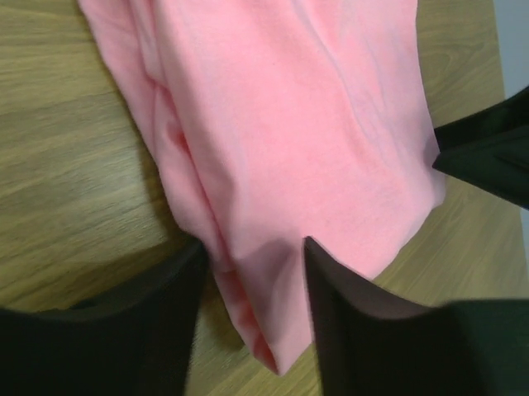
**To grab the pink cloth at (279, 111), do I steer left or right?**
Right, that's it.

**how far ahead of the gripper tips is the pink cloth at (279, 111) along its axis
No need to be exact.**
Around 0.05 meters forward.

